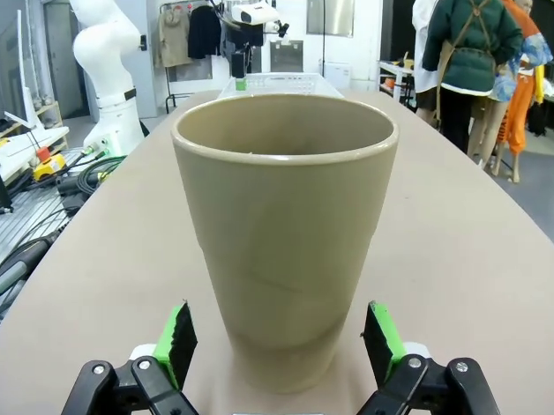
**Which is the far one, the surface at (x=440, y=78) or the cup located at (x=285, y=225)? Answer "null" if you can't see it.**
the surface at (x=440, y=78)

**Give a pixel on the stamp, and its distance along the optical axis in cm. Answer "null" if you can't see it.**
null

